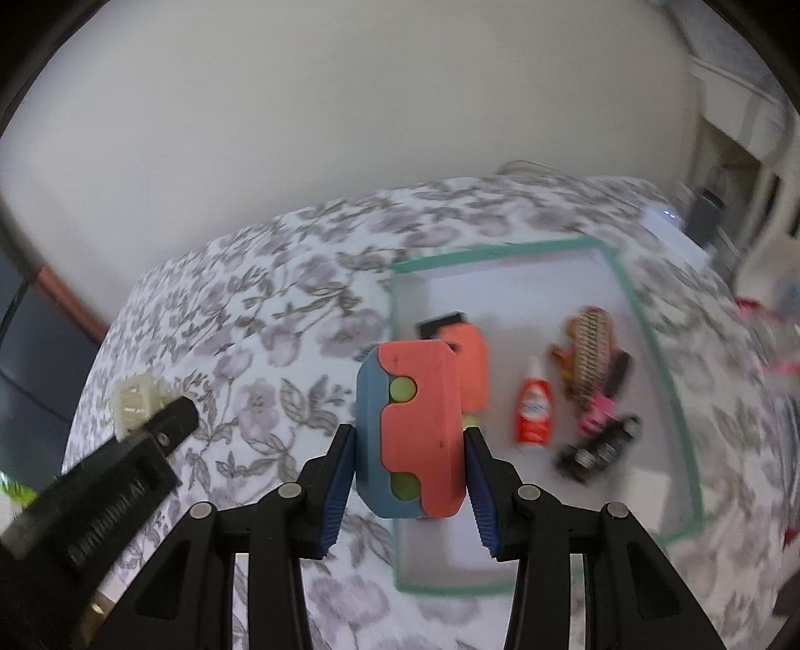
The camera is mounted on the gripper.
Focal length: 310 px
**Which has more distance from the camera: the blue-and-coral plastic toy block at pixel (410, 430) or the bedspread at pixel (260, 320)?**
the bedspread

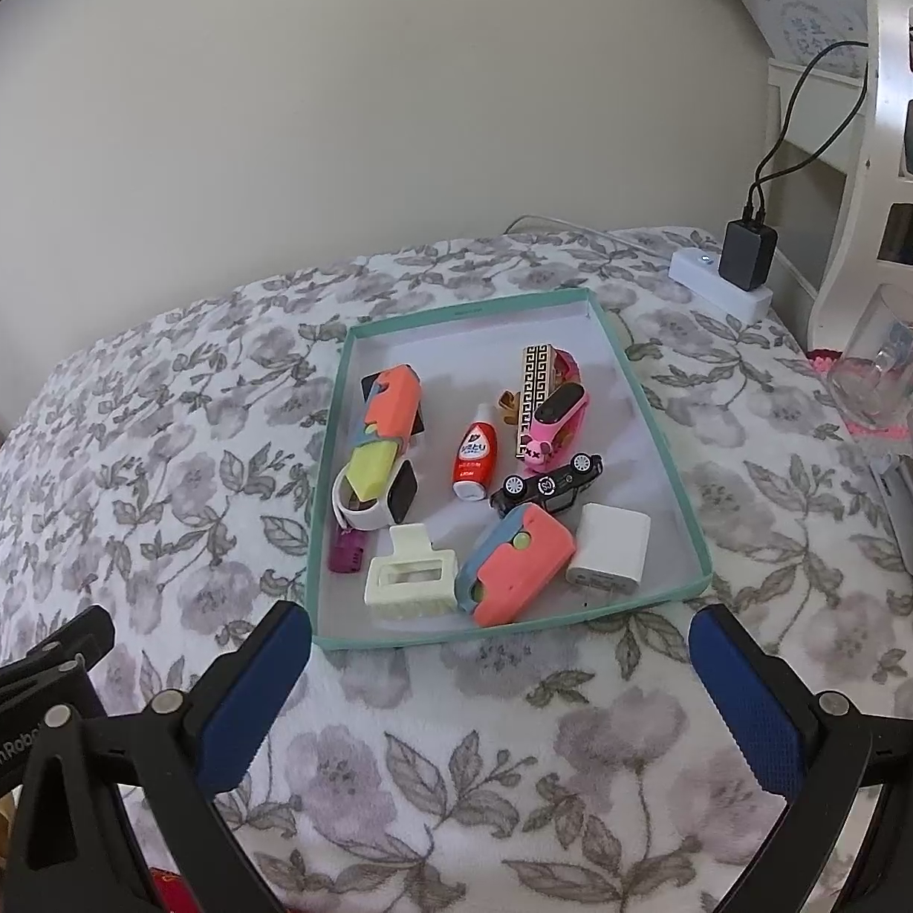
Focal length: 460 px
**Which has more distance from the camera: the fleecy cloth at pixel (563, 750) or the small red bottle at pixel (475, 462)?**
the small red bottle

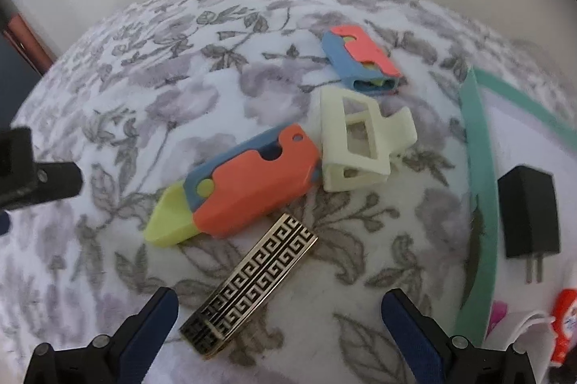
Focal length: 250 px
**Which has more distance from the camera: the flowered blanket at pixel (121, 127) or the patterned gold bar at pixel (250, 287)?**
the flowered blanket

